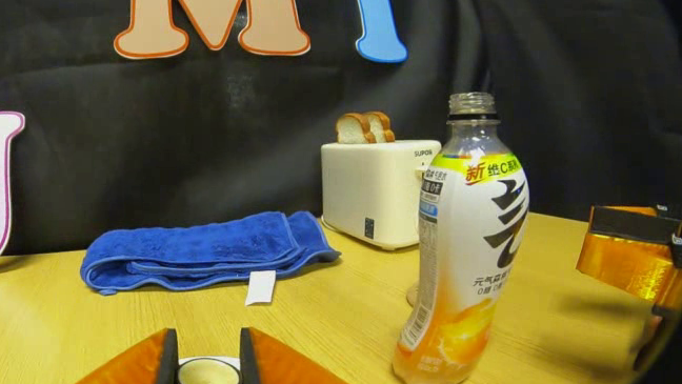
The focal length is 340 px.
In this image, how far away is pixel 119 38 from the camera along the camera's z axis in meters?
0.389

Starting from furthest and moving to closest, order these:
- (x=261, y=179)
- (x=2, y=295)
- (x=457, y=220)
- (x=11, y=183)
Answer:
(x=261, y=179) → (x=11, y=183) → (x=2, y=295) → (x=457, y=220)

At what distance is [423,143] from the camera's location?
48.3 centimetres

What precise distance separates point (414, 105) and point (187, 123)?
49.2 cm

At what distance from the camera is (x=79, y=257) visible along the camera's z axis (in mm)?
407

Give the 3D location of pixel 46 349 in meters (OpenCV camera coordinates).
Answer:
(-0.229, 0.164, 0.174)

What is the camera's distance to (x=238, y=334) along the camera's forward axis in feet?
0.861

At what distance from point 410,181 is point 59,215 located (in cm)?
55.6

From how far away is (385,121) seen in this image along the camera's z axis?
535mm

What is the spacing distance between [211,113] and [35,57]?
12.82 inches

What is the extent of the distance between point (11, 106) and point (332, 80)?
1.962 ft

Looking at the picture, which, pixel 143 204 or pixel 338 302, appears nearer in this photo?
pixel 338 302

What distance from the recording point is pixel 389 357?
0.775ft

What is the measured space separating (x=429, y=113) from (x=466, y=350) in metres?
0.665

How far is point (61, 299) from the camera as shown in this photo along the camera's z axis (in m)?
0.266

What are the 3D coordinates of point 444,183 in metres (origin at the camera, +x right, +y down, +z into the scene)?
(0.054, -0.004, 0.167)

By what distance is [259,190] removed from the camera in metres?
0.611

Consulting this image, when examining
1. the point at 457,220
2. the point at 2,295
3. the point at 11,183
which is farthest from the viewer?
the point at 11,183

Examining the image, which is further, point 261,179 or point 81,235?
point 261,179

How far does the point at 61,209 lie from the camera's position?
0.404 meters

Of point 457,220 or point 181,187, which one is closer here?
point 457,220

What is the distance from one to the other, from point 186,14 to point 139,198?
37.4 cm

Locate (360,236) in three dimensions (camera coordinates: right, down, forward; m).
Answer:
(0.033, 0.076, 0.521)
